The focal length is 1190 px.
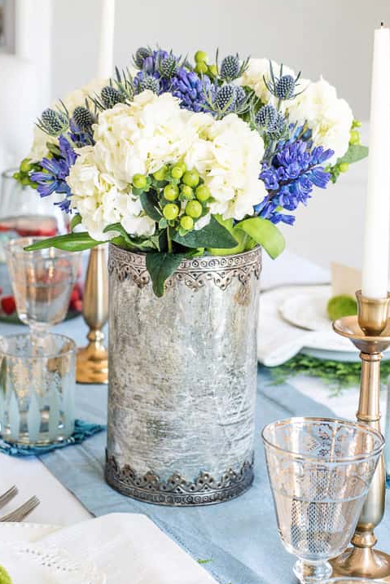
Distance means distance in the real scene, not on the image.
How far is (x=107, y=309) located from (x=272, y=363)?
0.22 m

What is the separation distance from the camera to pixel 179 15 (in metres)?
3.26

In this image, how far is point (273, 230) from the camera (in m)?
1.06

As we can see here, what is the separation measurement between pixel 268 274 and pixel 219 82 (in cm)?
86

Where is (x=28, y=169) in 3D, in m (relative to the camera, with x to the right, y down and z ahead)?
(-0.16, -0.12, 1.18)

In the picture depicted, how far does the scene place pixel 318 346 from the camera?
4.92 feet

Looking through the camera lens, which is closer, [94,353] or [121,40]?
[94,353]

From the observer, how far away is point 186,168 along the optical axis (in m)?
0.98

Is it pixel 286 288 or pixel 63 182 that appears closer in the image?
pixel 63 182

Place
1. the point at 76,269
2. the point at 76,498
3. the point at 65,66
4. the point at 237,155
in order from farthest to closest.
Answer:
the point at 65,66, the point at 76,269, the point at 76,498, the point at 237,155

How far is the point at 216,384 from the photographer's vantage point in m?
1.11

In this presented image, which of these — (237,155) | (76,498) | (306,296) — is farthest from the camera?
(306,296)

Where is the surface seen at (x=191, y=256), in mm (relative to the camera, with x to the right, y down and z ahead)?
(-3, -32, 1069)

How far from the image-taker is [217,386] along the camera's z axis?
1108 millimetres

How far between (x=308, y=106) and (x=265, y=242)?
14 cm

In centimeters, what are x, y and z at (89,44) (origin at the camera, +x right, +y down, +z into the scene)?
(-29, -67, 320)

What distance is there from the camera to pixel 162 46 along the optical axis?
3.27 meters

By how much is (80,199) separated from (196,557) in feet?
1.06

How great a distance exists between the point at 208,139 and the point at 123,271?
6.9 inches

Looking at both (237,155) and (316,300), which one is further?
(316,300)

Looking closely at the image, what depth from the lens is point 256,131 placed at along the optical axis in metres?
1.04

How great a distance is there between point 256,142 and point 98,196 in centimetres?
14

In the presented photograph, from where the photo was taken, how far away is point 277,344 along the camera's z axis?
1.48 m
